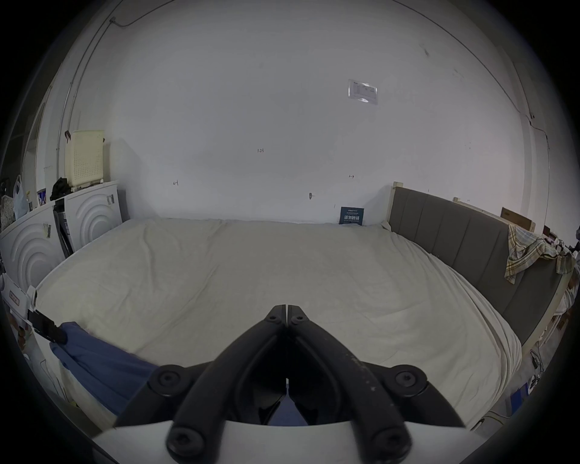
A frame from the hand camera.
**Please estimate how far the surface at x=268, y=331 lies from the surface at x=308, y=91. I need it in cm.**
About 124.7 cm.

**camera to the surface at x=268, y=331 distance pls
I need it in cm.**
About 7.7 cm.

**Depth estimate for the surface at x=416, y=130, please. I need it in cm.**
About 92.7 cm.

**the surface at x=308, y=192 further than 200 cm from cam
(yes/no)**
No.

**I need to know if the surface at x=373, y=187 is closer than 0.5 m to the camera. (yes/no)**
No.

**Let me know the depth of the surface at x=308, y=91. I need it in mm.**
About 861 mm.

